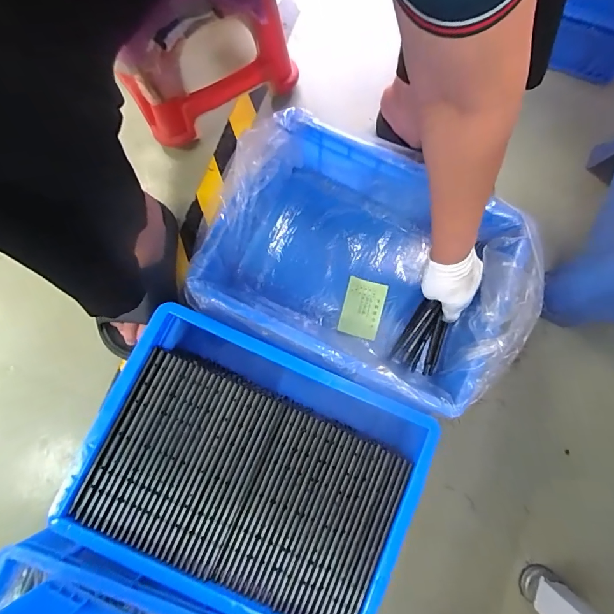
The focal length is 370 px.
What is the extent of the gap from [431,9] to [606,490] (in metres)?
0.68

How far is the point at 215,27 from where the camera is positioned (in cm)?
68.8

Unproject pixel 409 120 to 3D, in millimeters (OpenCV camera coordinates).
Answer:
(153, -278, 549)

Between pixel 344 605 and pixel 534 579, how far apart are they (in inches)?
11.12

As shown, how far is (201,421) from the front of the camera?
0.48 m

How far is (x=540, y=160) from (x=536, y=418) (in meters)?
0.49

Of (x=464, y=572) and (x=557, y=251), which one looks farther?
(x=557, y=251)

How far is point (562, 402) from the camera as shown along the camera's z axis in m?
0.57

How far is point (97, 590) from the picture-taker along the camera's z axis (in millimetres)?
458

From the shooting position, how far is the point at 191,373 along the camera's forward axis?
1.612ft

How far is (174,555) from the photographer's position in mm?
454

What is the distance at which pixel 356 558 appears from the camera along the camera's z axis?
44.9 centimetres

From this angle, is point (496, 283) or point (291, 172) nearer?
point (496, 283)

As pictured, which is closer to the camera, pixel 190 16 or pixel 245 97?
pixel 190 16

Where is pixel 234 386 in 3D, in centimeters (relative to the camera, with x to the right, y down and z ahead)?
(-9.4, 10.4, 49.0)

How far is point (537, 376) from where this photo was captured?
576mm

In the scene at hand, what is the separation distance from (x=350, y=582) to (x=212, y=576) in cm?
16.9

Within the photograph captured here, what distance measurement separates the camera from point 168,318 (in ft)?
1.67

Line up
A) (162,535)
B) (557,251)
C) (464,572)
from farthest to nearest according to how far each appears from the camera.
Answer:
(557,251), (464,572), (162,535)

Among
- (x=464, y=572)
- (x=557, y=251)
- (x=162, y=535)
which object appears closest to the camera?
(x=162, y=535)

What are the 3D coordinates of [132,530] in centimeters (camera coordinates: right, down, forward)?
(-21.3, 27.3, 46.1)

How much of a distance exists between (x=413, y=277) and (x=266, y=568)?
463mm

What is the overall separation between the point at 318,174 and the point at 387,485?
489 millimetres
